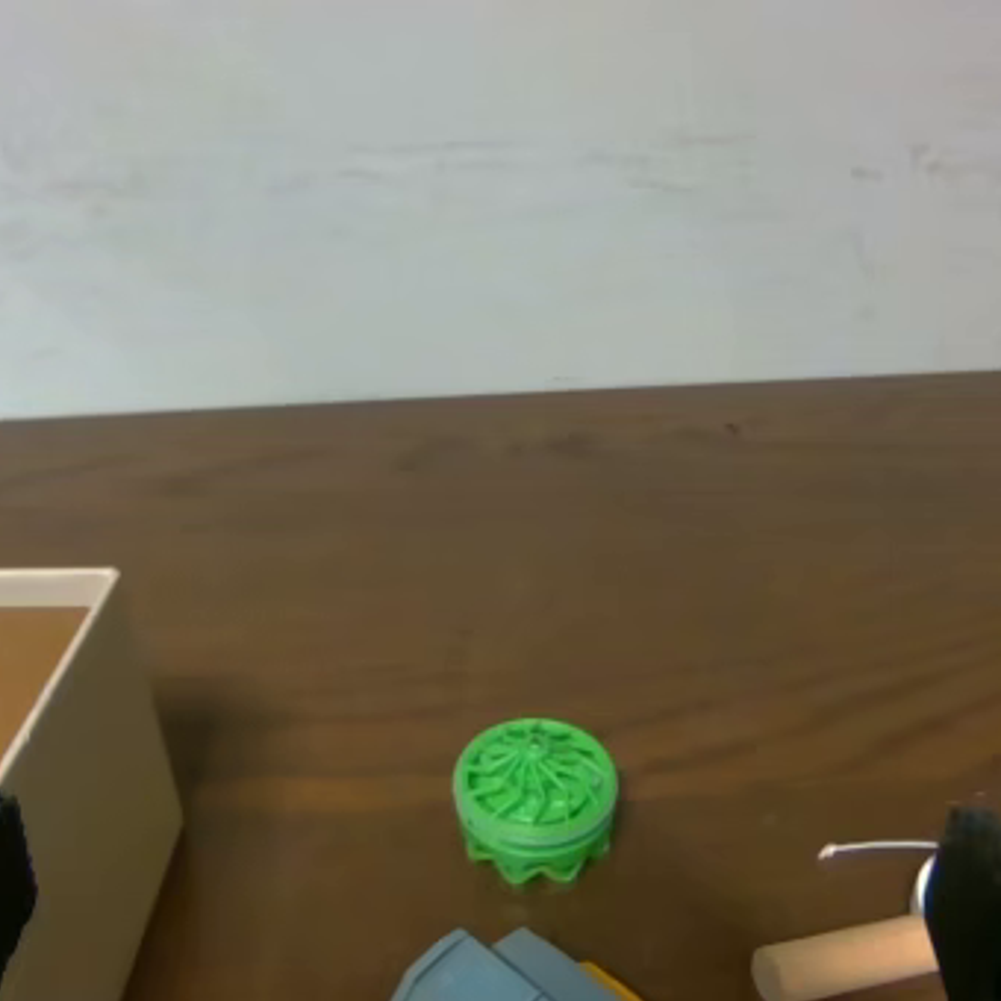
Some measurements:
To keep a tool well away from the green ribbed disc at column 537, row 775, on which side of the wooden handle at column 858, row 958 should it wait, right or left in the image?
right

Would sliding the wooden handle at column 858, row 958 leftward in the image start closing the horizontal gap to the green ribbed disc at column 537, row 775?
yes

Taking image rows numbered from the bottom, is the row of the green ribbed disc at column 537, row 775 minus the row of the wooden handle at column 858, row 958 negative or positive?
positive

